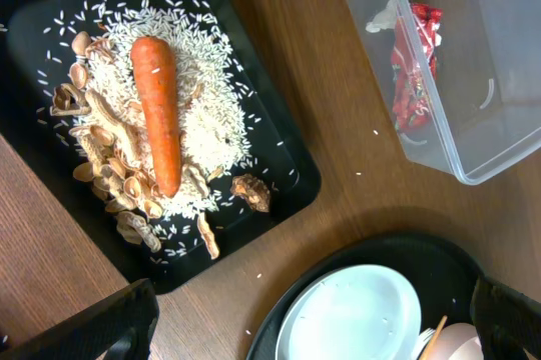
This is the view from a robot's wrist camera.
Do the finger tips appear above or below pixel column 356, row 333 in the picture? In the picture, the finger tips are above pixel column 356, row 333.
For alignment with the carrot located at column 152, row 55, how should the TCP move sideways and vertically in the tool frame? 12.7 cm left and 4.9 cm up, roughly.
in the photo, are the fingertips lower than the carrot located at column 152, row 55 Yes.
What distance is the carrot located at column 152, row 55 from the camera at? Looks like 25.0 cm.
